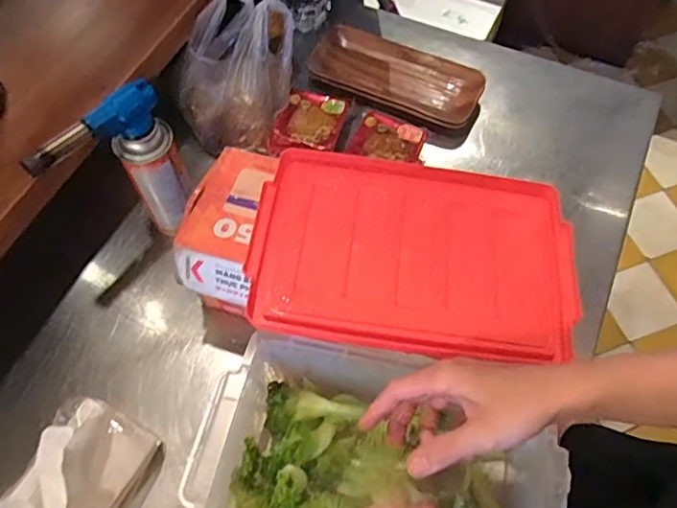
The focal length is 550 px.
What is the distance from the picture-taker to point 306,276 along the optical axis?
0.539 m

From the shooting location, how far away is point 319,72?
877 millimetres

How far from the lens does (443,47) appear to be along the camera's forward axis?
0.896m

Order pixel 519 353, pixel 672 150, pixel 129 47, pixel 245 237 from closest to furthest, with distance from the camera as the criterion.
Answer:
pixel 519 353, pixel 245 237, pixel 129 47, pixel 672 150

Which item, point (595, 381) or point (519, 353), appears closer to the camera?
point (595, 381)

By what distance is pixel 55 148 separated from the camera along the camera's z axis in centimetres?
53.6

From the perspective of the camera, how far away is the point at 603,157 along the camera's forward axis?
836mm

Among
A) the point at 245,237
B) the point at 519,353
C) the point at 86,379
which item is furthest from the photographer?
the point at 86,379

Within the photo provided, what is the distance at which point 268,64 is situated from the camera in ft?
2.478

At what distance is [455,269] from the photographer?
56.4 cm

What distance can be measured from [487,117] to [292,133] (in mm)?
308

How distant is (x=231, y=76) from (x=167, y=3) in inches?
11.37

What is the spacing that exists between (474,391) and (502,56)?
2.227 ft

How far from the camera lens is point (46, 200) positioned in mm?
579

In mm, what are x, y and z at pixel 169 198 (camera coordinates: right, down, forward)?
(-215, -70, 700)

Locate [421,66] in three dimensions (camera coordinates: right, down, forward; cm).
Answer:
(13.2, -29.9, 87.8)

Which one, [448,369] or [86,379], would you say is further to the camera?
[86,379]

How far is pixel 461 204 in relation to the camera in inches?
23.39

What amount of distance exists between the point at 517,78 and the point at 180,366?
66.6 centimetres

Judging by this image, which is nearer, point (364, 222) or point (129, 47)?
point (364, 222)

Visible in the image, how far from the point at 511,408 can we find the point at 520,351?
0.414ft

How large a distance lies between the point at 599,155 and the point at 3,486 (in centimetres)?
90.3

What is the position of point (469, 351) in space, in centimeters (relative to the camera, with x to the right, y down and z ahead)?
(12.2, 9.1, 51.4)
